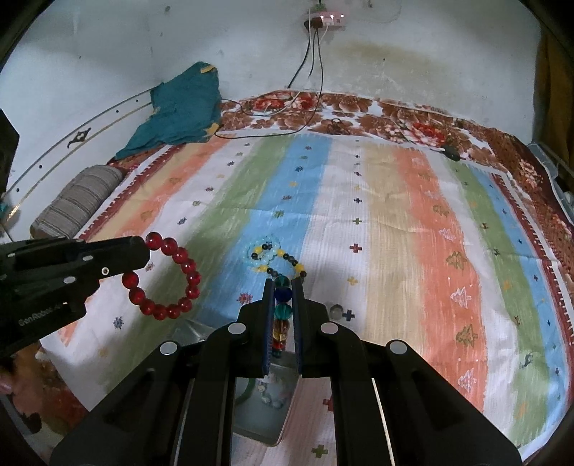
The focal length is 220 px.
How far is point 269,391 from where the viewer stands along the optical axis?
198 mm

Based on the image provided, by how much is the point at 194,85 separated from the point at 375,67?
843mm

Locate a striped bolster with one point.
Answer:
(79, 201)

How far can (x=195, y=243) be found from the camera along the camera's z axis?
368mm

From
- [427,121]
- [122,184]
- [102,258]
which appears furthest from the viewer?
[427,121]

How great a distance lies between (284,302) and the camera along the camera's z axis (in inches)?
4.71

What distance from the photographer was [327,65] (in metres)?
0.737

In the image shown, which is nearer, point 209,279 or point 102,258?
point 102,258

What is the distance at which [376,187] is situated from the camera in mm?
452

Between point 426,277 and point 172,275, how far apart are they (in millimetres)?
401

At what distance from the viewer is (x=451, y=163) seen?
533 millimetres

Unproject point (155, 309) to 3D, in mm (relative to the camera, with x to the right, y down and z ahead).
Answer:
(-96, 55, 135)

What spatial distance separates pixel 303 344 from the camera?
0.073 metres

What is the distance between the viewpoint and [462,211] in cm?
38.7

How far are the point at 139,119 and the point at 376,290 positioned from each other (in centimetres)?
128.0

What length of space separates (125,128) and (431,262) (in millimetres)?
1298

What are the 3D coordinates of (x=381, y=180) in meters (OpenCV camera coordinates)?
(0.222, -0.126, 0.471)

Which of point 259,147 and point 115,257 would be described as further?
point 259,147
